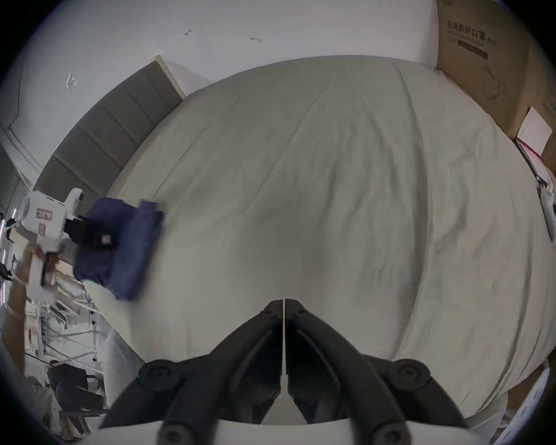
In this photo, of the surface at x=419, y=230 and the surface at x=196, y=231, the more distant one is the surface at x=196, y=231.
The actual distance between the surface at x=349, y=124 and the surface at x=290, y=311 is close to 307 millimetres.
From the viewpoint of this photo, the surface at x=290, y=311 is 88 millimetres away.
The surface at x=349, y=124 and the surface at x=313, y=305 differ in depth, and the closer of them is the surface at x=313, y=305.
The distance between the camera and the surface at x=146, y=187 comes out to 377 millimetres.
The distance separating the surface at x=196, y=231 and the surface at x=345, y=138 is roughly 272 millimetres.
